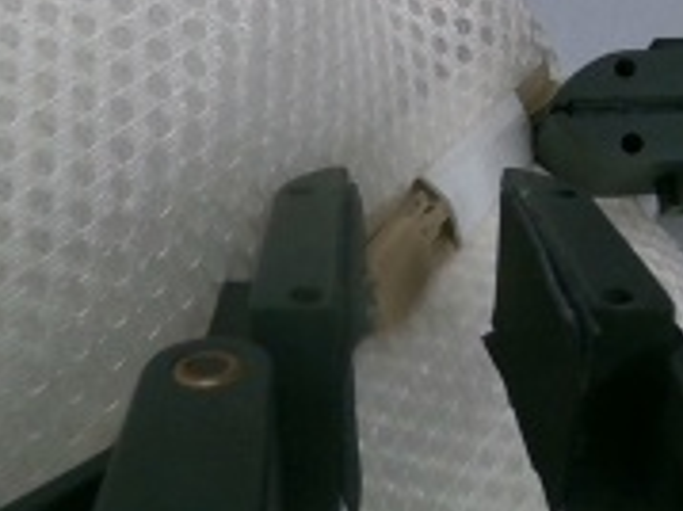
From the camera, how far is the surface at column 330, row 17? Tell me briefly.
Answer:
Roughly 11.5 centimetres from the viewpoint.
5.7 centimetres: is the surface at column 70, row 108 farther than that from the camera?
Answer:
yes
what depth is the surface at column 513, row 192 at
Tell me briefly.
Answer:
Roughly 9.7 centimetres.
Which object lies further away from the lens, the surface at column 131, row 299 or the surface at column 608, row 70? Tell me briefly.
Answer:
The surface at column 608, row 70, by depth.
Under 5 centimetres from the camera, the surface at column 112, row 367?
Answer:
no
How far back from the lens is the surface at column 322, row 341? Answer in a sentence.
Answer:
It's 6.9 centimetres away.
How far do you reckon the surface at column 330, row 17 is from the surface at column 131, row 299? Answer in a sentence.
Answer:
They're about 4.8 centimetres apart.
Let me check the distance from the surface at column 608, row 70 to the surface at column 513, row 192. Answer in a sentence.
Answer:
I'd say 4.0 centimetres.
